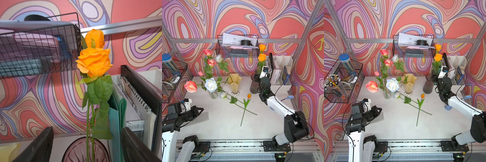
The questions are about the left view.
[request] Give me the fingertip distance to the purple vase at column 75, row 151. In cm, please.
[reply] Close to 16.0 cm.
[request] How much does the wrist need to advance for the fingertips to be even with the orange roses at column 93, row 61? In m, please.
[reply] Approximately 0.105 m.
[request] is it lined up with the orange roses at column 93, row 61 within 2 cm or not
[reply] Nope
